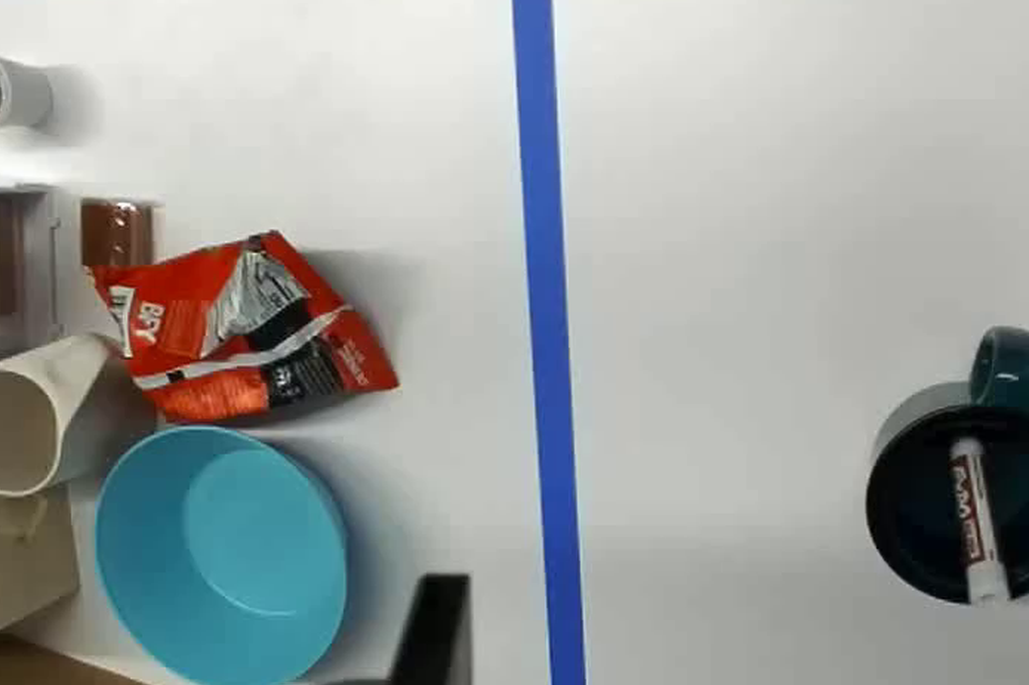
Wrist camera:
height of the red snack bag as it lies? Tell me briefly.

Its top is 6.5 cm up.

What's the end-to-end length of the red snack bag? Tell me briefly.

close to 14.6 cm

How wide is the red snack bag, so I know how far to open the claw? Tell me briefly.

Approximately 10.0 cm.

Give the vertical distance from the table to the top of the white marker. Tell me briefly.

It reaches 10.8 cm.

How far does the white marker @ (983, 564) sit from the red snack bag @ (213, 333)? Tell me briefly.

Just about 44.8 cm.

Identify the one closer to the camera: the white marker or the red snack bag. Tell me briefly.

Going with the white marker.

